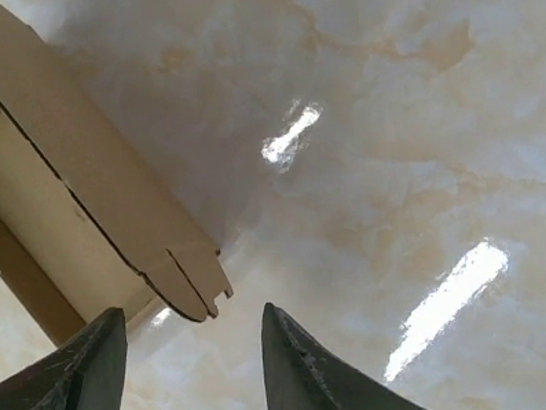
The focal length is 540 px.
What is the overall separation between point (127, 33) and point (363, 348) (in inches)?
6.92

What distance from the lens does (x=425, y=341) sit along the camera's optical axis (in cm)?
23.3

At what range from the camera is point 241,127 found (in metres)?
0.239

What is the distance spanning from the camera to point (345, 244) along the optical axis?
23.5 centimetres

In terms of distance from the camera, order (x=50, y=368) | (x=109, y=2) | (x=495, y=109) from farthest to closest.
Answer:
(x=109, y=2), (x=495, y=109), (x=50, y=368)

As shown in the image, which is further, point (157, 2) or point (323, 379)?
point (157, 2)

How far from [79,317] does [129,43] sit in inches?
5.28

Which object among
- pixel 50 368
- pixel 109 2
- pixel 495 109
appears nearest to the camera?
pixel 50 368

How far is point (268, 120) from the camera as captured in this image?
23.6cm

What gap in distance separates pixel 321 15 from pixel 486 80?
6.9cm

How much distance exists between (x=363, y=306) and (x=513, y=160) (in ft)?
0.269

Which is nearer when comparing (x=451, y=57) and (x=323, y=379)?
(x=323, y=379)

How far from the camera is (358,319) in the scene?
0.237 m

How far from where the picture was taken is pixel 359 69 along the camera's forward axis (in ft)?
0.749

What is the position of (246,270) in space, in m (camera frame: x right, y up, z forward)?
(-0.012, -0.030, 0.244)

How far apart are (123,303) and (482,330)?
0.527 ft

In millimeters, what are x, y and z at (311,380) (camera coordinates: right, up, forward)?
(7, -30, 93)

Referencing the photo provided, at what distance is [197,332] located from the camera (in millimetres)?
251

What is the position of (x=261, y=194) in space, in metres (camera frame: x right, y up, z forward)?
(-0.005, 0.004, 0.240)

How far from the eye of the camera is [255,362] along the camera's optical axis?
0.811ft

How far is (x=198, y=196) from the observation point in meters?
0.245

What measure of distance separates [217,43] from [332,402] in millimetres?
187

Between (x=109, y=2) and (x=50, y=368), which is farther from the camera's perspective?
(x=109, y=2)
